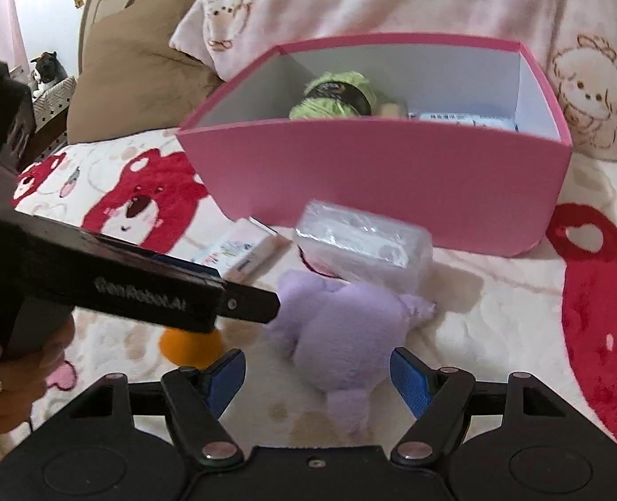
The camera depth at the surface at column 512, row 331 is 182 millimetres.
Along the camera's viewing axis, the surface at column 143, row 72 is 494 millimetres out.
The z-distance from the camera to the surface at column 393, row 282 is 201 millimetres.
The surface at column 412, row 30 appears at a camera distance of 311 millimetres.
